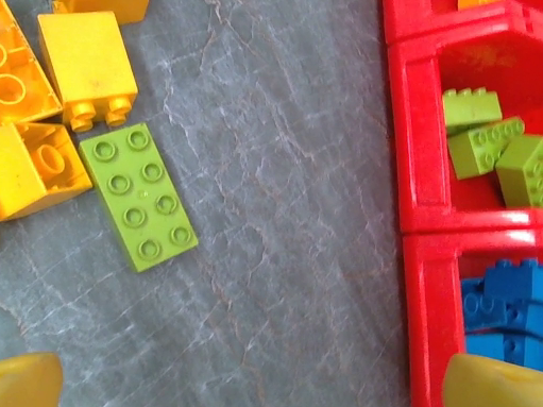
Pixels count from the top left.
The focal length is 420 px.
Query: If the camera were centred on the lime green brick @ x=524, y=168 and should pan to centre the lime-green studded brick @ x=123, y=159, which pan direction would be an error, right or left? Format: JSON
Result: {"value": "right"}
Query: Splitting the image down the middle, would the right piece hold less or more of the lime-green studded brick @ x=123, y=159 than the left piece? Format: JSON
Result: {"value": "less"}
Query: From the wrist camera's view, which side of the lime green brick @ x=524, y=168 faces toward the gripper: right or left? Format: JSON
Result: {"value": "left"}
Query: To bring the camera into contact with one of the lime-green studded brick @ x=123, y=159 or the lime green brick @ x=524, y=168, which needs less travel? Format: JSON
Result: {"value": "the lime-green studded brick"}
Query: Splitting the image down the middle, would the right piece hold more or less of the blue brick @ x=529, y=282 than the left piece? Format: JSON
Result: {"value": "more"}
